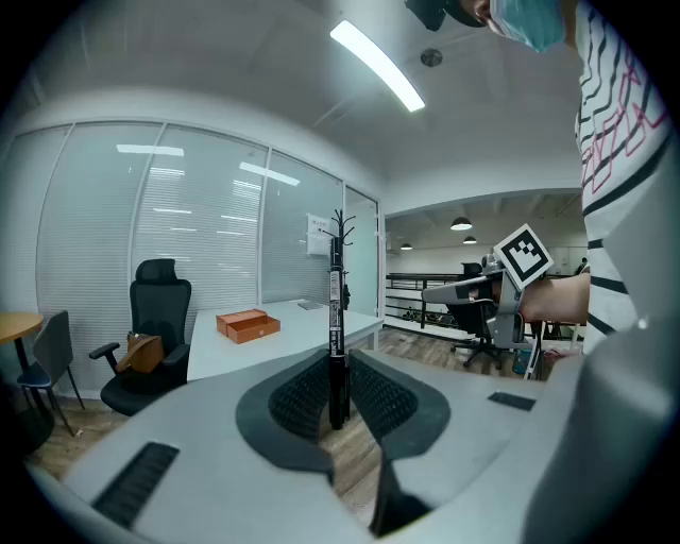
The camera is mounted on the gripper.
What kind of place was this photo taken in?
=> It was taken in an office-like room with glass partition walls.
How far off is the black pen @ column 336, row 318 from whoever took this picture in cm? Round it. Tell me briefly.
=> 11 cm, roughly.
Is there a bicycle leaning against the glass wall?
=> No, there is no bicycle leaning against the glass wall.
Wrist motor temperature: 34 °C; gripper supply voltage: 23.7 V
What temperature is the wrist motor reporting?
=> The wrist motor is reporting 34 °C.
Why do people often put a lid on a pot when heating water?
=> A lid traps heat, so the water boils sooner.
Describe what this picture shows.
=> A gripper's jaws are around a slim black object in an office, with an orange box on a white table, a black chair holding a brown bag, and a masked person in a striped top at the right.
